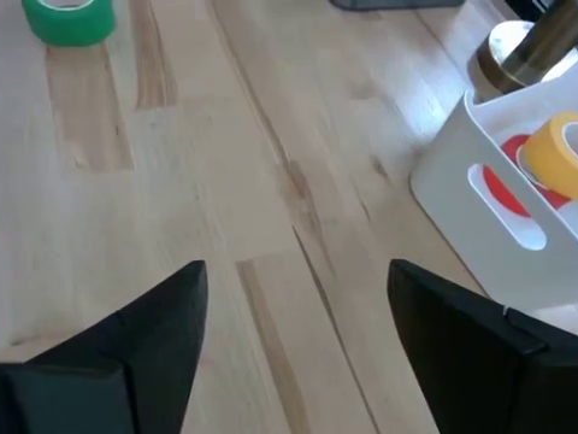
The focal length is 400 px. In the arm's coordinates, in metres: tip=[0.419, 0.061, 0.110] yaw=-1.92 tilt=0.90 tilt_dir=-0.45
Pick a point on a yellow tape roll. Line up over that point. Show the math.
Yellow tape roll: at (576, 156)
Spot straight below the gripper: (260, 363)
Offset right in the picture ≈ 0.209 m
Offset up in the picture ≈ 0.131 m
Picture right, in the arm's axes = (cos(yaw), sin(yaw)) = (cos(-1.92), sin(-1.92)) = (-0.342, -0.940)
Picture up, in the arm's axes = (-sin(yaw), cos(yaw)) = (0.940, -0.342)
Move = offset right * picture right + offset up * picture up = 0.209 * (-0.342, -0.940) + 0.131 * (0.940, -0.342) = (0.052, -0.241) m
New position = tip + move = (0.419, 0.061) + (0.052, -0.241) = (0.471, -0.180) m
Length of the move = sqrt(0.052^2 + (-0.241)^2) = 0.247 m
Lined up before the move (within 0.02 m)? 0.247 >= 0.02, so no
